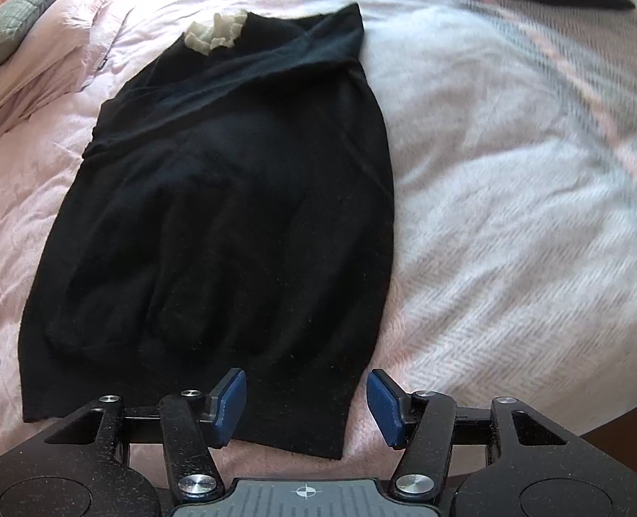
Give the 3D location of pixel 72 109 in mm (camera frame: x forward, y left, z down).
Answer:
(532, 445, -286)

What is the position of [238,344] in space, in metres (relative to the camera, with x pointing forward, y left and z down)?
(0.265, 0.059, 0.063)

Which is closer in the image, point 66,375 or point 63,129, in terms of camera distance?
point 66,375

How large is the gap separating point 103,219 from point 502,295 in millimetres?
380

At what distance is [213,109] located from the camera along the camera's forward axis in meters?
0.380

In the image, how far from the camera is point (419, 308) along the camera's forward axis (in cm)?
24.8

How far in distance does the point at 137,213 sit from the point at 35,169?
35.6 cm

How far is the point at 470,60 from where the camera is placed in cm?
32.8

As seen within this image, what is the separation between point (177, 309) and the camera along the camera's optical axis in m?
0.278

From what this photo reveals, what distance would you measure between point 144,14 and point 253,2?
33.4cm

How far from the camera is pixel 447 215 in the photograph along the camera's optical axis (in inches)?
10.65

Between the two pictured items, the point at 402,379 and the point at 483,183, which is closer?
the point at 402,379

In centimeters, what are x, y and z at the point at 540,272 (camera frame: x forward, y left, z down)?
(23.2, -15.9, 0.7)

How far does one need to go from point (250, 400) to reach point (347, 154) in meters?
0.209

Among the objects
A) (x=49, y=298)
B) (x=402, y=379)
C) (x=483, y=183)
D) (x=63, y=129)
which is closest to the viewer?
(x=402, y=379)

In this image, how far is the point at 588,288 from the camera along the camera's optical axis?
0.214 m

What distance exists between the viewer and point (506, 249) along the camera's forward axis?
245mm

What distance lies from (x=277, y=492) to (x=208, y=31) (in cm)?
58.5

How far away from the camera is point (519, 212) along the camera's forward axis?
25.4 centimetres

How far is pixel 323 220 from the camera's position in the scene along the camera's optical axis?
0.937 ft

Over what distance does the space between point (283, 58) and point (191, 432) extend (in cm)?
43.4

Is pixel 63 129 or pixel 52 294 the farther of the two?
pixel 63 129

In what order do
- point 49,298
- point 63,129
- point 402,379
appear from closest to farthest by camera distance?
point 402,379 < point 49,298 < point 63,129
